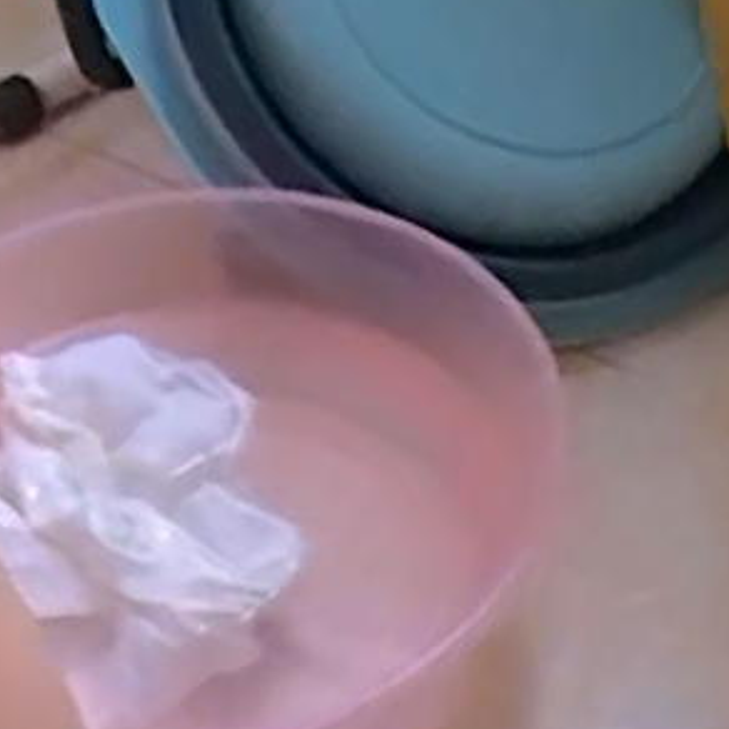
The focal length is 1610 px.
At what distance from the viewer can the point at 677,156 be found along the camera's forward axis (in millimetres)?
758

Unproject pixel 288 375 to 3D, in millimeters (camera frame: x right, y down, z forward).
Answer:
(-33, 5, 718)

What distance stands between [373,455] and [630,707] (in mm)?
148

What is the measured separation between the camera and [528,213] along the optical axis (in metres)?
0.744

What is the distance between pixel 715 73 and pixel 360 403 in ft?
0.756

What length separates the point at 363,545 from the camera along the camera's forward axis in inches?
26.67

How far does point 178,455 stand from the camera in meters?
0.664

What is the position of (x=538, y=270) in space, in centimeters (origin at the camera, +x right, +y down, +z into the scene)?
(8.2, -4.4, 75.2)

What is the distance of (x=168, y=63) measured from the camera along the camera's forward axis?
28.51 inches

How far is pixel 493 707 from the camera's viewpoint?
25.42 inches

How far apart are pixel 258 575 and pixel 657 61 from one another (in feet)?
0.997

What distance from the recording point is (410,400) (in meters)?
0.681

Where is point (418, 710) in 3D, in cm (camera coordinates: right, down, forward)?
(2.2, 13.6, 64.7)

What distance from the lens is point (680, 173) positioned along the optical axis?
76.6cm

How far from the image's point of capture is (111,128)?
36.75 inches

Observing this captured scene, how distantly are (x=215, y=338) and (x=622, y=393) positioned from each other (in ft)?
0.647

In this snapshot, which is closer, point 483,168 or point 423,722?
point 423,722

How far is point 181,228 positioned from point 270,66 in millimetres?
91

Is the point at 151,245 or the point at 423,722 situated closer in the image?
the point at 423,722

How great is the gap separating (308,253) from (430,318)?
7.4 cm

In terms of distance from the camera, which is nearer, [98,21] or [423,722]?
[423,722]
